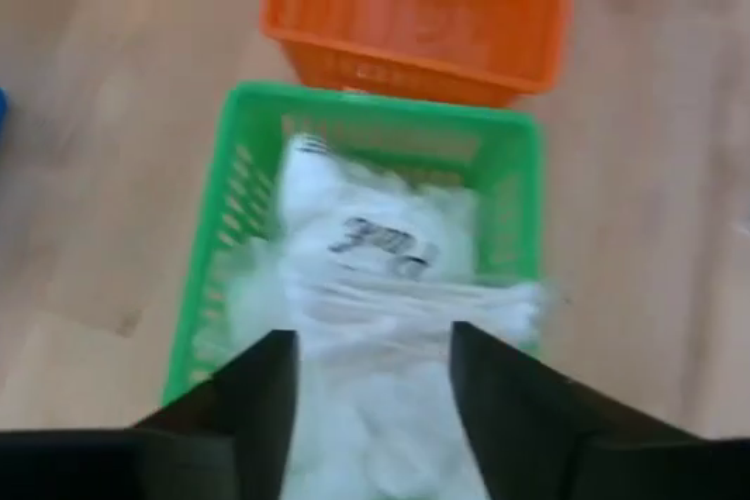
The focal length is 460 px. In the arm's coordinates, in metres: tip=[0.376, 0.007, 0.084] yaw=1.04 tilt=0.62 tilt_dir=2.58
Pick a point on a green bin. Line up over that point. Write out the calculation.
Green bin: at (214, 241)
Going straight down, the gripper lands at: (361, 348)
Error right in the picture: about -0.050 m
Error up in the picture: about 0.038 m
Picture right, in the arm's axes = (cos(yaw), sin(yaw)) = (cos(1.04), sin(1.04)) = (0.506, 0.862)
Picture up, in the arm's axes = (-sin(yaw), cos(yaw)) = (-0.862, 0.506)
Move = error right * picture right + error up * picture up = -0.050 * (0.506, 0.862) + 0.038 * (-0.862, 0.506) = (-0.058, -0.024) m
New position = tip + move = (0.376, 0.007) + (-0.058, -0.024) = (0.318, -0.017) m
Distance to move = sqrt((-0.058)^2 + (-0.024)^2) = 0.063 m
Already lined up (within 0.02 m)? 0.063 >= 0.02, so no
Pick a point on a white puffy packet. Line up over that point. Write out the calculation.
White puffy packet: at (384, 282)
Going straight down, the gripper lands at: (361, 348)
Error right in the picture: about 0.008 m
Error up in the picture: about 0.021 m
Picture right, in the arm's axes = (cos(yaw), sin(yaw)) = (cos(1.04), sin(1.04)) = (0.506, 0.862)
Picture up, in the arm's axes = (-sin(yaw), cos(yaw)) = (-0.862, 0.506)
Move = error right * picture right + error up * picture up = 0.008 * (0.506, 0.862) + 0.021 * (-0.862, 0.506) = (-0.014, 0.018) m
New position = tip + move = (0.376, 0.007) + (-0.014, 0.018) = (0.362, 0.025) m
Distance to move = sqrt((-0.014)^2 + 0.018^2) = 0.023 m
Already lined up (within 0.02 m)? 0.023 >= 0.02, so no
